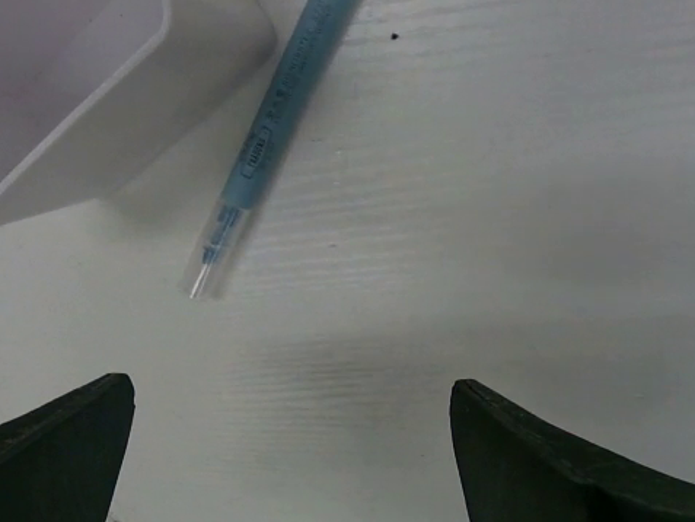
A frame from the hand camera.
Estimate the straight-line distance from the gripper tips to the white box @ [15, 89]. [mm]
144 millimetres
